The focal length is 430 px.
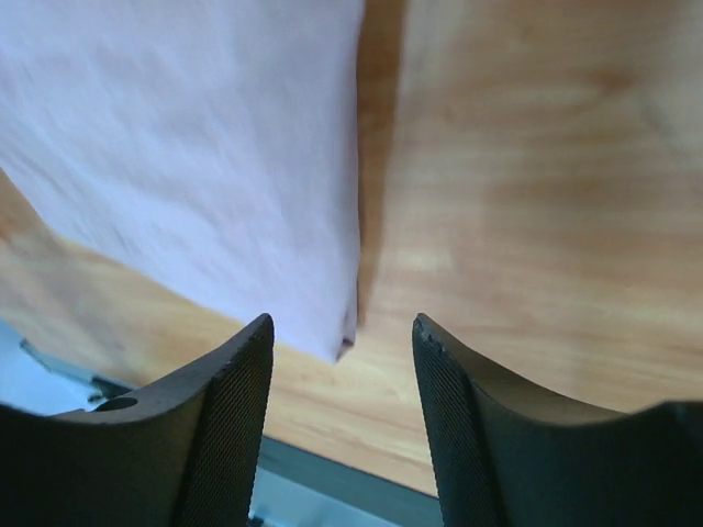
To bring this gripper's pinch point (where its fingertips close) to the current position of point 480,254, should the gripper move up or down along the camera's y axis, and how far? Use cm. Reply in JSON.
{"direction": "up", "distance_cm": 2.3}

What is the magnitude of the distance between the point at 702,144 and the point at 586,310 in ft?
0.246

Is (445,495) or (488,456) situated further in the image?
(445,495)

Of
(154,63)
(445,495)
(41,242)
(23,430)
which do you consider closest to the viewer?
(23,430)

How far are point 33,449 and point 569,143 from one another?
0.463ft

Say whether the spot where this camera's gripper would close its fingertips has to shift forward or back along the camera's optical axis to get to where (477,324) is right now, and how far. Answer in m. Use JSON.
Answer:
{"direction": "forward", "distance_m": 0.052}

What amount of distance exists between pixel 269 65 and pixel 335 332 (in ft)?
0.491

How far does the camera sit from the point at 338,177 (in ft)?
0.534

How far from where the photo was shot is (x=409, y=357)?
0.246 m

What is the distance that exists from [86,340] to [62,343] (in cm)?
10.4

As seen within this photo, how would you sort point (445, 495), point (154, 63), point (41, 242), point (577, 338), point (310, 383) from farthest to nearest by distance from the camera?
point (41, 242)
point (310, 383)
point (577, 338)
point (154, 63)
point (445, 495)

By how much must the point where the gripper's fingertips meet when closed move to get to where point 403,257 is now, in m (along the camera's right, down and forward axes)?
(0.026, -0.022, 0.041)

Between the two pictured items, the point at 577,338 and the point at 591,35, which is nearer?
the point at 591,35

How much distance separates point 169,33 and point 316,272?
11.7 centimetres

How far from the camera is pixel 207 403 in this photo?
80 millimetres

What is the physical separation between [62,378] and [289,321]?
73.3 cm

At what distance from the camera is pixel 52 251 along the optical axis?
368mm

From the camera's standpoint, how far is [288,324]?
0.849 feet

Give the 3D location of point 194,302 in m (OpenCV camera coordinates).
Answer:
(-0.103, 0.028, 0.289)

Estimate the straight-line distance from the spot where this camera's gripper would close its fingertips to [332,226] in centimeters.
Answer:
4.9

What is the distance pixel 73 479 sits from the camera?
47 mm

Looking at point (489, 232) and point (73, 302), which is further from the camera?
point (73, 302)

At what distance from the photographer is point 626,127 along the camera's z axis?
118mm

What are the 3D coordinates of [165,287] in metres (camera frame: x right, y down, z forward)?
(-0.136, 0.019, 0.318)

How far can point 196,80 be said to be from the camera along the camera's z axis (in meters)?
0.154

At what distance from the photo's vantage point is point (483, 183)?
0.149m

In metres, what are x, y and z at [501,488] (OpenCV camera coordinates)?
(0.024, 0.035, 0.065)
